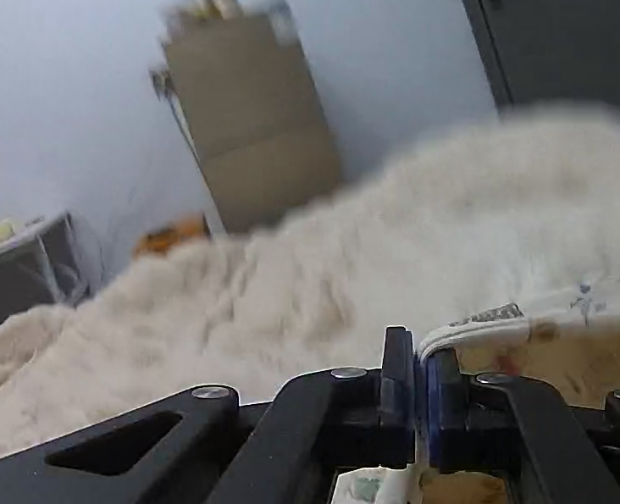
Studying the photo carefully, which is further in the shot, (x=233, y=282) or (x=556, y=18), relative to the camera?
(x=556, y=18)

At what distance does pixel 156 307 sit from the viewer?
3.486ft

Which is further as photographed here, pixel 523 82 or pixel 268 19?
pixel 523 82

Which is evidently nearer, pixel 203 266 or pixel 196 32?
pixel 203 266

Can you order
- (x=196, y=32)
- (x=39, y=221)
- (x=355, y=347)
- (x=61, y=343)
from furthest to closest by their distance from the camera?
(x=39, y=221) > (x=196, y=32) > (x=61, y=343) > (x=355, y=347)

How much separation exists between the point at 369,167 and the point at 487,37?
627 mm

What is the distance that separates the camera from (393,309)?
2.178ft

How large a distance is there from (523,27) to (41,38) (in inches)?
65.43

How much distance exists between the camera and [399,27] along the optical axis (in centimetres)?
201.5

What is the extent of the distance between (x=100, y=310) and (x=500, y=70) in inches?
64.02

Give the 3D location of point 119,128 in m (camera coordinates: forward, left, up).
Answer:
(1.916, 0.607, 0.376)

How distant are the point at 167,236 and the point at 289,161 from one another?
415 millimetres

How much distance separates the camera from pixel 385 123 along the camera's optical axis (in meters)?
2.06

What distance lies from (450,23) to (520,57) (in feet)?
0.96

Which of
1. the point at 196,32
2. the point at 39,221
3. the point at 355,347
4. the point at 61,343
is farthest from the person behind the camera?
the point at 39,221

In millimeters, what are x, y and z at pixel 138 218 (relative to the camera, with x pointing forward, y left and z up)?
(1970, 548, 100)

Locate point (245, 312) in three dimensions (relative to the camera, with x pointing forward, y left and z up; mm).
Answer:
(929, 96, -90)

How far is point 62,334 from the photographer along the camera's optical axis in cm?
102.2

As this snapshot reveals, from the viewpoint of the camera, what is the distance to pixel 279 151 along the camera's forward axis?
5.407 feet

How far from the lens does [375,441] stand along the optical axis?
0.10m

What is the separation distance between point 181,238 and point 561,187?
1.19 meters

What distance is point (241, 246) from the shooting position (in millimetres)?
1256

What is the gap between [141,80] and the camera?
190.4cm
